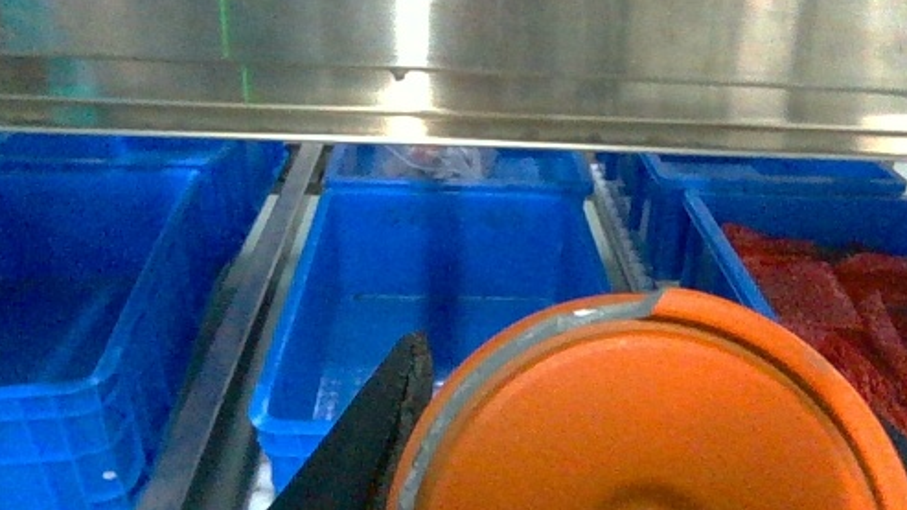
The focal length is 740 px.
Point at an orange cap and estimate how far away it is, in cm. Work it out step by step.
Position in the image: (654, 483)
Endpoints: (394, 473), (906, 473)
Span in pixels = 906 − 394 = 512 px
Physical span ≈ 4.4 cm
Depth = focal length × physical span ÷ span in pixels = 740 × 4.4 ÷ 512 = 6.4 cm
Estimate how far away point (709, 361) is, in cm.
6.2
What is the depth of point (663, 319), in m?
0.063
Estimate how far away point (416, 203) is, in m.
0.939
